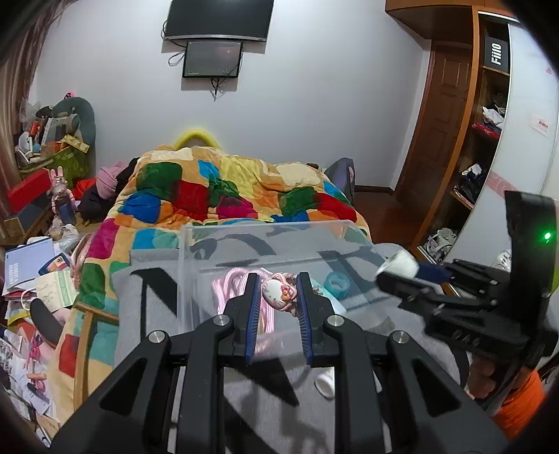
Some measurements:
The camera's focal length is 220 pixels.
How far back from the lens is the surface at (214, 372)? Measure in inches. Approx. 2.0 in
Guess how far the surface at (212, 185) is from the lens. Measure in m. Approx. 0.728 m
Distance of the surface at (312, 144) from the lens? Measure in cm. Approx. 178.4 cm
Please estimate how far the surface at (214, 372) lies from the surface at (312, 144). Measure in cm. Approx. 191.6 cm
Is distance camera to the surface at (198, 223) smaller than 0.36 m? No
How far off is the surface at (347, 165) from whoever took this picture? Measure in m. Approx. 1.722 m
